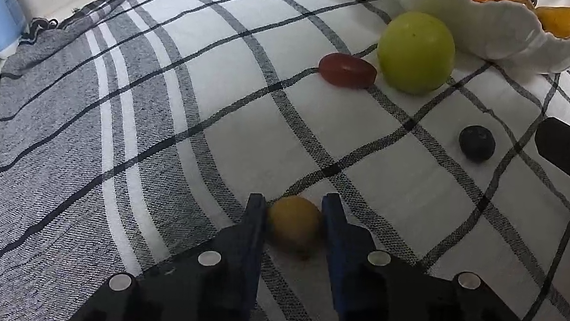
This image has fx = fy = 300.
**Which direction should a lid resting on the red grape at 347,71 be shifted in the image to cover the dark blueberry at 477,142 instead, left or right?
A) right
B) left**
A)

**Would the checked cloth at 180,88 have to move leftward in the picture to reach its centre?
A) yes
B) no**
B)

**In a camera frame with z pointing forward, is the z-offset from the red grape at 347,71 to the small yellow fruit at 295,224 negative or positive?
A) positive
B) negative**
B)

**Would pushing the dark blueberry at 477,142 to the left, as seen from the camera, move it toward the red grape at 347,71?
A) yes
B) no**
A)

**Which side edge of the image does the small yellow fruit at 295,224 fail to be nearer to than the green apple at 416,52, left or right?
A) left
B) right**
B)

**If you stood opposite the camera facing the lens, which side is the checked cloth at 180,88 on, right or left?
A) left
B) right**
B)

